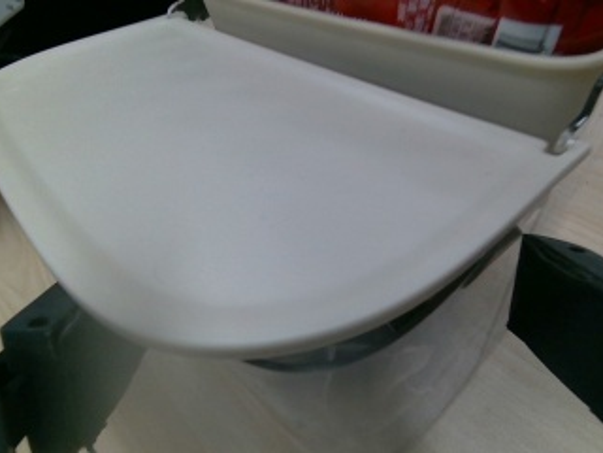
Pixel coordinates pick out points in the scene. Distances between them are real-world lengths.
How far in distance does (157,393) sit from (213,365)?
30 millimetres

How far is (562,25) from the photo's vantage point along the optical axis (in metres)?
0.083

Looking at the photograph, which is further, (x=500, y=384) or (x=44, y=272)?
(x=44, y=272)

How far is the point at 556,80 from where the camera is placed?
83 mm

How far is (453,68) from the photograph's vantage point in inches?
3.81

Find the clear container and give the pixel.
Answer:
(353, 387)

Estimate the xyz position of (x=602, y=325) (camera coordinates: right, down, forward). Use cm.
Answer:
(5.2, 1.7, 7.1)

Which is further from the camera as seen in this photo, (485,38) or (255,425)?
(255,425)

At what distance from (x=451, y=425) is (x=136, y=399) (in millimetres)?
143

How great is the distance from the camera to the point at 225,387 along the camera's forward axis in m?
0.191

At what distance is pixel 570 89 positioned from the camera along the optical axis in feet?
0.274

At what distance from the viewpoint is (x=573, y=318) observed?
75 mm

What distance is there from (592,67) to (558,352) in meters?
0.056

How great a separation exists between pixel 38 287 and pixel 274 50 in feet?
0.709

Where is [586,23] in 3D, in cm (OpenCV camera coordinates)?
(5.7, -4.1, 8.2)

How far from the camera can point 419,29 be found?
10.0 cm

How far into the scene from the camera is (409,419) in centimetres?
14.8

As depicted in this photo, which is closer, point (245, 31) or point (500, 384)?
point (245, 31)
